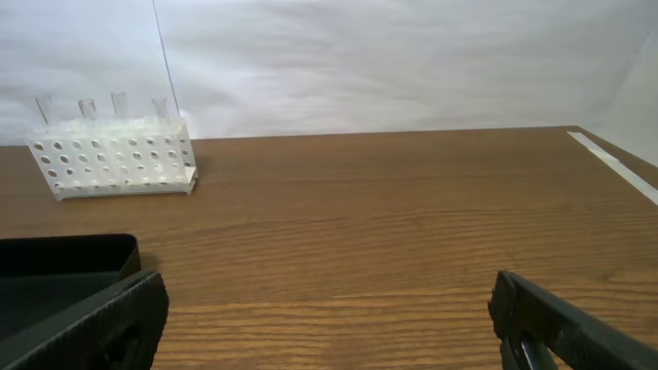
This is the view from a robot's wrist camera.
the white perforated plastic rack near (104, 157) distance along gripper axis (cm)	28.3
lateral correction for the white perforated plastic rack near (104, 157) (cm; count right as positive)	-30.0
